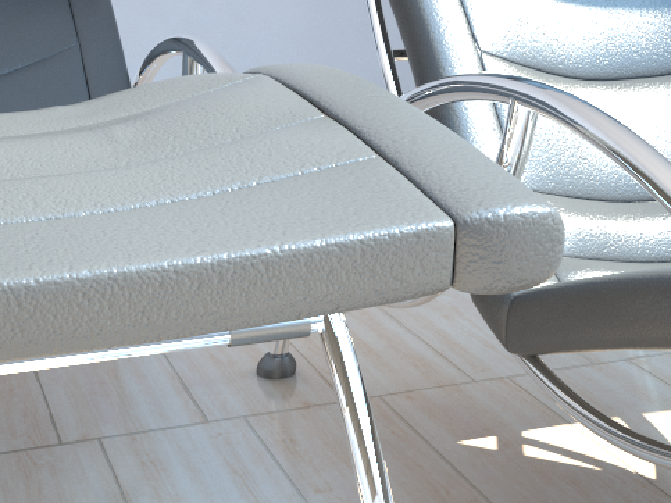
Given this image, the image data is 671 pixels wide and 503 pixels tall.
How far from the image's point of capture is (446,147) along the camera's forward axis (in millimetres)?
797

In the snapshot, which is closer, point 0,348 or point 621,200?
point 0,348

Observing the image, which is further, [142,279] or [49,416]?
[49,416]

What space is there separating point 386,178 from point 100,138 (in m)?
0.27

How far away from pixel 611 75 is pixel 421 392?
28.0 inches

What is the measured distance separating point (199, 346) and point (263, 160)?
1.67 feet

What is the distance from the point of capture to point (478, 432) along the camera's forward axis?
206 centimetres

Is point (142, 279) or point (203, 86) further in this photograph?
point (203, 86)

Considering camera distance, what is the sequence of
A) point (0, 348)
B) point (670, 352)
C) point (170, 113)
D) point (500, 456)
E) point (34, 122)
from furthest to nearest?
point (670, 352), point (500, 456), point (34, 122), point (170, 113), point (0, 348)

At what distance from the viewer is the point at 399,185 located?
743 millimetres

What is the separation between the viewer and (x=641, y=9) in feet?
5.99

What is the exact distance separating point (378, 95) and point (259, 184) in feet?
0.65

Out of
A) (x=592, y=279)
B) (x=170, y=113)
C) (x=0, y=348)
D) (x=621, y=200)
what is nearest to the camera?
(x=0, y=348)

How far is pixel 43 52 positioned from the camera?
2.08 metres

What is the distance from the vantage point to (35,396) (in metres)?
2.21

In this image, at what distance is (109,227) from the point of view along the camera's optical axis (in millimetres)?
702

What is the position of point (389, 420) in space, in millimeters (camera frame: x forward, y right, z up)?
(2108, 90, -283)

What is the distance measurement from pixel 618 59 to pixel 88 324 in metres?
1.32

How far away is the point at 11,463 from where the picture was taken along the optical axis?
6.41 ft

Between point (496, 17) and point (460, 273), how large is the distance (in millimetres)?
1078

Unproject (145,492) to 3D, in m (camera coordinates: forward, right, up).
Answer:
(1.86, -0.29, -0.36)

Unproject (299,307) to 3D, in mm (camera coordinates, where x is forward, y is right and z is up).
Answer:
(667, -20, -30)

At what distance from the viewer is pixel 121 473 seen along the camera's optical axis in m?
1.92
